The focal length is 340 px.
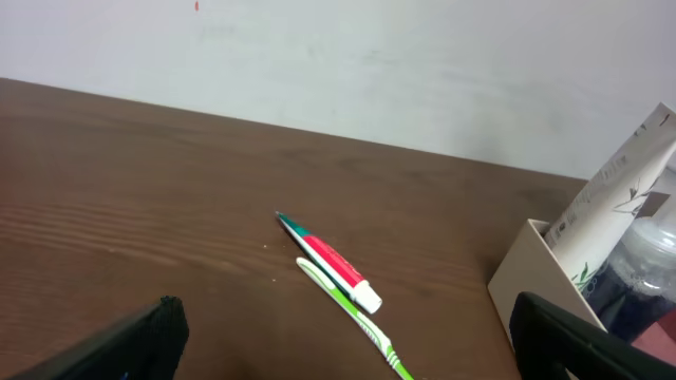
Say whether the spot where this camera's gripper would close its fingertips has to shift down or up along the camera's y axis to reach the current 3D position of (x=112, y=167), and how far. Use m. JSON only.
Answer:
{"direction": "up", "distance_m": 0.062}

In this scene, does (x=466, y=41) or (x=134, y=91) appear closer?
(x=466, y=41)

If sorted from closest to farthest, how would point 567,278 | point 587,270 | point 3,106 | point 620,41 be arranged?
point 567,278, point 587,270, point 3,106, point 620,41

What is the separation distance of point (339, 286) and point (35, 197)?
32.2 cm

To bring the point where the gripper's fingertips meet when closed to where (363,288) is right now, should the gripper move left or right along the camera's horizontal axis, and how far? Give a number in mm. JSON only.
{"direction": "right", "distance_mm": 21}

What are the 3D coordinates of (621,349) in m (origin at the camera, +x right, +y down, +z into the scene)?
(0.052, 0.029, 0.062)

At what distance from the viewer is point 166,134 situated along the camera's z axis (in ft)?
1.67

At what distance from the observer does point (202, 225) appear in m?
0.36

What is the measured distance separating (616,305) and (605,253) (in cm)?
4.2

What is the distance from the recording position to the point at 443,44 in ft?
1.78

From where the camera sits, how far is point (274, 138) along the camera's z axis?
0.57 meters

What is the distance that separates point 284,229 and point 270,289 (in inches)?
3.41

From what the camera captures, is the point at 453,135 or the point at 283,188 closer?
the point at 283,188

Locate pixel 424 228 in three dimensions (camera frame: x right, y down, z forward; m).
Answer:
(0.105, 0.048, 0.433)

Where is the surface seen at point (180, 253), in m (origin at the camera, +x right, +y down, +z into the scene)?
(-0.151, 0.059, 0.321)

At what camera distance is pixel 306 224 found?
39.4 centimetres

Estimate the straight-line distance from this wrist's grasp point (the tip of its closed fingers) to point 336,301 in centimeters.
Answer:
22.0

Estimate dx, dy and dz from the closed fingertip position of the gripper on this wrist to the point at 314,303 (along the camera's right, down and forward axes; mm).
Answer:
(-22, 66, 206)

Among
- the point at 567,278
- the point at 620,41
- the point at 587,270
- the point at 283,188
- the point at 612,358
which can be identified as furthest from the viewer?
the point at 620,41

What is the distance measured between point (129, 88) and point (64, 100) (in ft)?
0.31

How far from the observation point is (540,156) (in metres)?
0.65

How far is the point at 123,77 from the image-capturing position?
57.1 centimetres

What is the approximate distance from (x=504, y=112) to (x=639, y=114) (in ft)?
0.80

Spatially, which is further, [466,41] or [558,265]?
[466,41]

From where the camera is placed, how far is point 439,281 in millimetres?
356

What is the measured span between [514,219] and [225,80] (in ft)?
1.66

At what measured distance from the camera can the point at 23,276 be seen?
0.27m
